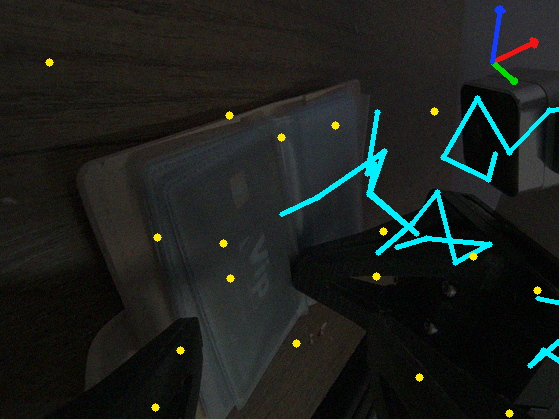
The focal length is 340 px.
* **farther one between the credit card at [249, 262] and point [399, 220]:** point [399, 220]
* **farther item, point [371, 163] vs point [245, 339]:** point [371, 163]
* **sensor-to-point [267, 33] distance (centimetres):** 13.4
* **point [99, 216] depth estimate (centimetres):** 8.0
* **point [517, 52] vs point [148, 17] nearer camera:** point [148, 17]
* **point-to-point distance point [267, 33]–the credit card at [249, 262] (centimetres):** 8.9
